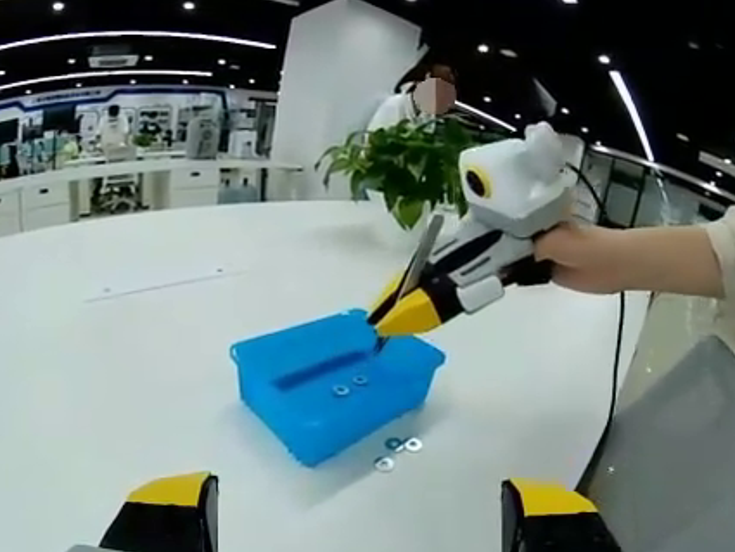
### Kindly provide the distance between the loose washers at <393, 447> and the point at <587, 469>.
Around 0.193 m

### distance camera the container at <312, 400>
Around 0.319 m

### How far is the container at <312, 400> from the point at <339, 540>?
Around 0.144 m

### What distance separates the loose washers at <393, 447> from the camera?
Around 0.282 m

